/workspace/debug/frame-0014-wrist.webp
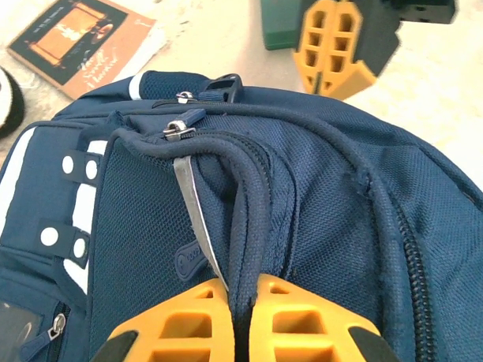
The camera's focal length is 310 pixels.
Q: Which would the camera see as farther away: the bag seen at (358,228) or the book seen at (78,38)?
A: The book.
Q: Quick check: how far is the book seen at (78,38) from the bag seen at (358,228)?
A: 0.472 meters.
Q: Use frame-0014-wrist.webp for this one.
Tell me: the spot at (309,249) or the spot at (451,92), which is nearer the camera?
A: The spot at (309,249).
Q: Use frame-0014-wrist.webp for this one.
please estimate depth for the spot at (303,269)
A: 0.103 meters.
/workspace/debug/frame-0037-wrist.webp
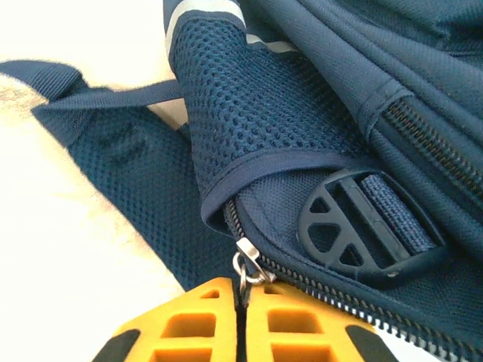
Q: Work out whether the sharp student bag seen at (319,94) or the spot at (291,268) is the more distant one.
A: The sharp student bag seen at (319,94).
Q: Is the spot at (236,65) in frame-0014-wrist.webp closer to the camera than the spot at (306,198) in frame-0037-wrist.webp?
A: Nope.
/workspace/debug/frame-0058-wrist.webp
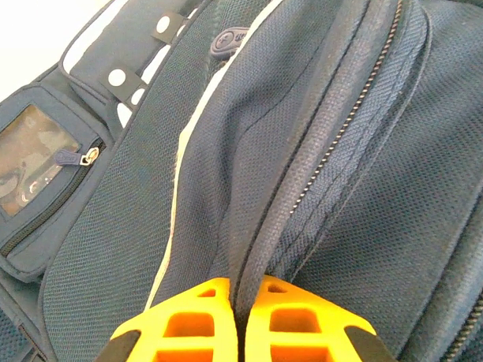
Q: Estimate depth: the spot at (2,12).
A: 0.376 meters.
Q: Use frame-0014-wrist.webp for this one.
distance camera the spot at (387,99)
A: 0.334 meters.
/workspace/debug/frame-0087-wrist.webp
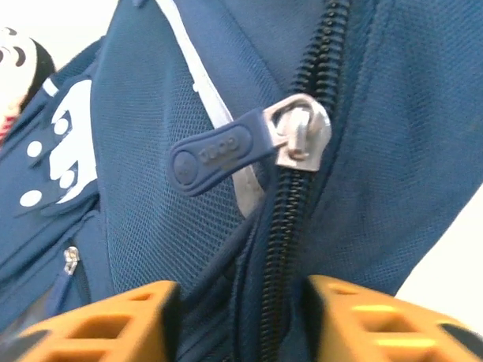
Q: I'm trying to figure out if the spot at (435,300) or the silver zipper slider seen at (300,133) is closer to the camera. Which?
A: The silver zipper slider seen at (300,133).
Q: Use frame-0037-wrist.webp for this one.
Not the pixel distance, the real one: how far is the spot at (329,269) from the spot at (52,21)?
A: 0.237 meters.
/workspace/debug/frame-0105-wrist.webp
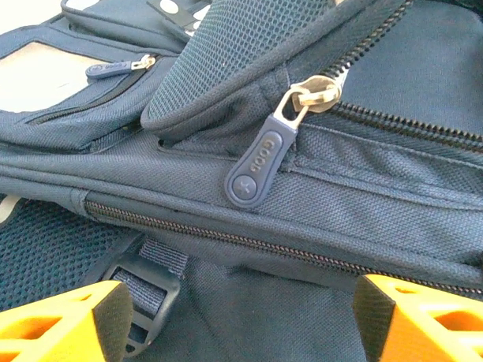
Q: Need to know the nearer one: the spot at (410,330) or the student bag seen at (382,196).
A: The spot at (410,330).
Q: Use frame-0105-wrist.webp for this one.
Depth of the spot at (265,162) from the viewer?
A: 0.107 meters.
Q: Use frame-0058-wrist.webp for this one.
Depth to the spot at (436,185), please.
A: 0.085 meters.
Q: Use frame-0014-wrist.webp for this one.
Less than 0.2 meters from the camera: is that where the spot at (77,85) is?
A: Nope.
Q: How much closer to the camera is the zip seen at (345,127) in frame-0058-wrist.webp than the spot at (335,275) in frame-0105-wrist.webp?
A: 0.046 meters.
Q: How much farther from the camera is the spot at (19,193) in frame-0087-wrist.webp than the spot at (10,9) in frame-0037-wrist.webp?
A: 0.062 meters.
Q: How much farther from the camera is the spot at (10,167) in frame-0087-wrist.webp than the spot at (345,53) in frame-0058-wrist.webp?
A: 0.210 meters.
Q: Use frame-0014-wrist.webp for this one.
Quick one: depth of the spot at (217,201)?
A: 0.101 meters.
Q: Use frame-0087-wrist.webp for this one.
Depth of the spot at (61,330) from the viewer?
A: 0.063 meters.
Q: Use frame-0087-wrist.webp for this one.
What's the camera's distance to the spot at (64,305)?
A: 0.199 meters.
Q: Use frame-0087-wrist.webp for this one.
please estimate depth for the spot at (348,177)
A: 0.089 meters.
